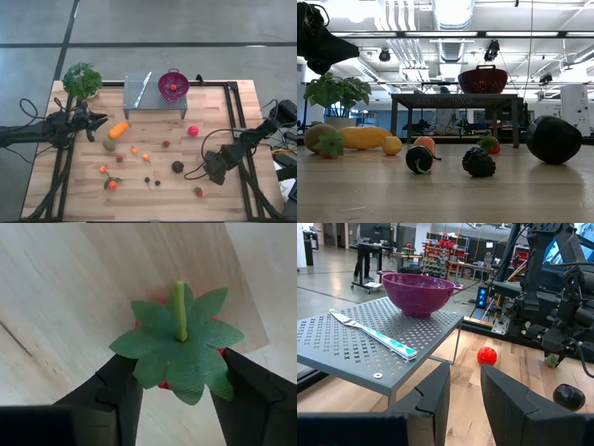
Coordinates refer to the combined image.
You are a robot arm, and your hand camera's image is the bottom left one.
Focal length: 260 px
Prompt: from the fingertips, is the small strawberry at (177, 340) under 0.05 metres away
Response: Yes.

